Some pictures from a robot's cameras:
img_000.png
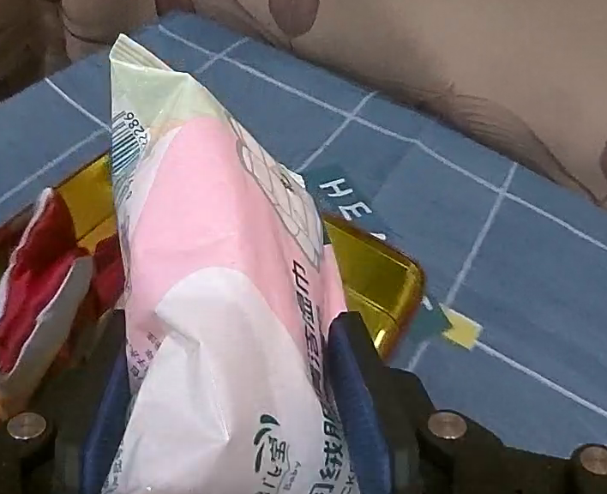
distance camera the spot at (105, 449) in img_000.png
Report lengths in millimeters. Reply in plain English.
Close to 78 mm.
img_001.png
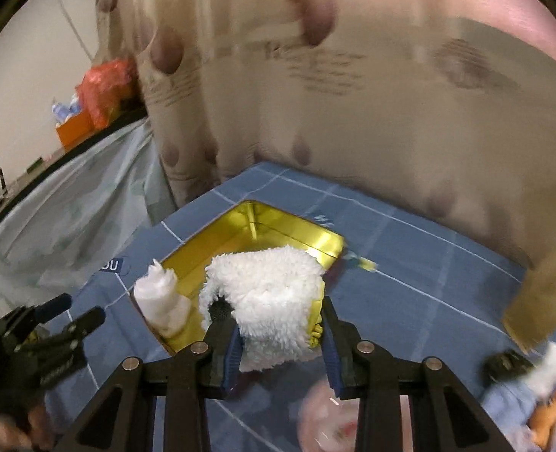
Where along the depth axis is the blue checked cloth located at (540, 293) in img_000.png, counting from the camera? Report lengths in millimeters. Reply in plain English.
Approximately 300 mm.
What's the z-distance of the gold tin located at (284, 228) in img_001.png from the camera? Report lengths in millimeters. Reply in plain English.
The depth is 356 mm.
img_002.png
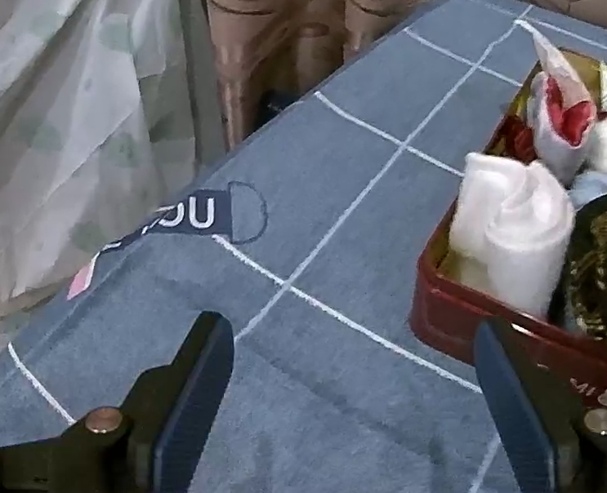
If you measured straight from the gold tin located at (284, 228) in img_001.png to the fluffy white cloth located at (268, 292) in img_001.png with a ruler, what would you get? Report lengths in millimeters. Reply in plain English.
Somewhere around 264 mm.
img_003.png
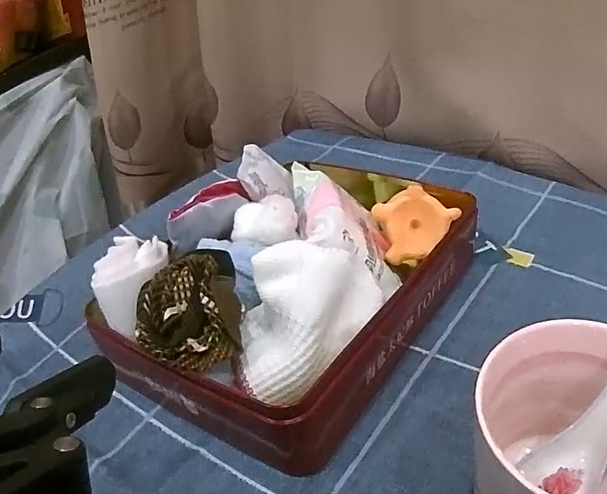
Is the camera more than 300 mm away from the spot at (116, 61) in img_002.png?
yes
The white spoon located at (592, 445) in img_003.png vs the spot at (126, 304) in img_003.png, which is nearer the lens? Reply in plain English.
Should be the white spoon located at (592, 445) in img_003.png.
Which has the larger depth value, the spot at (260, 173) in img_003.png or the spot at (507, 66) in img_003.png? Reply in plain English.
Probably the spot at (507, 66) in img_003.png.
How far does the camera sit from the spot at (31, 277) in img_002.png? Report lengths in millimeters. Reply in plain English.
About 615 mm from the camera.
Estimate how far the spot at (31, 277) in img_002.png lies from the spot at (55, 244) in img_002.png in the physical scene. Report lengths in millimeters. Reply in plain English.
Roughly 61 mm.
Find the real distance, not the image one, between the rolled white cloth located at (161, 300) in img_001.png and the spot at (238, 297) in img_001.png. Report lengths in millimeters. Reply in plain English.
They're about 170 mm apart.
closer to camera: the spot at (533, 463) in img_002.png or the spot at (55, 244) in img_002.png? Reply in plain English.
It looks like the spot at (533, 463) in img_002.png is nearer.
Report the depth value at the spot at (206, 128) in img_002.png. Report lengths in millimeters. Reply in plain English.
The camera is 785 mm from the spot at (206, 128) in img_002.png.
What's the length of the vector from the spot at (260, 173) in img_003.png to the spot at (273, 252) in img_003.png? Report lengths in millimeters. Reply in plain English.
123 mm
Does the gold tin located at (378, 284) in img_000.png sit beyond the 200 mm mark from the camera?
yes
